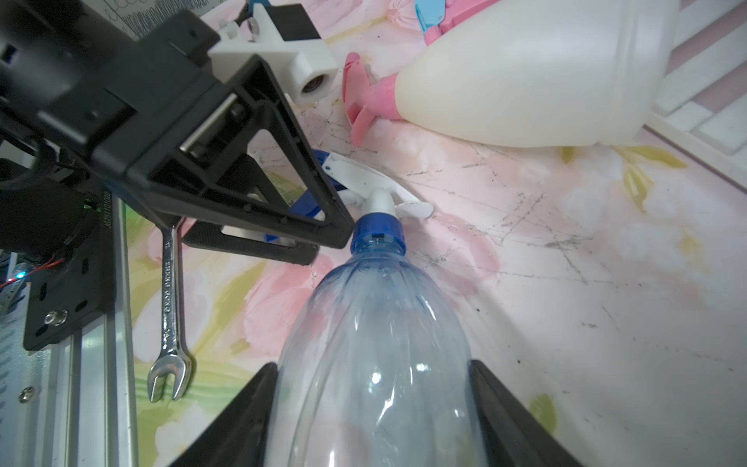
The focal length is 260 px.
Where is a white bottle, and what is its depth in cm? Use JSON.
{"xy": [546, 72], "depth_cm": 12.1}
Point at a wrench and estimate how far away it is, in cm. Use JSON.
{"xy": [172, 362], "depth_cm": 17.7}
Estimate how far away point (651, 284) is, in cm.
13.8
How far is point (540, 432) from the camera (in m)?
0.062
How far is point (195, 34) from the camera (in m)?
0.100
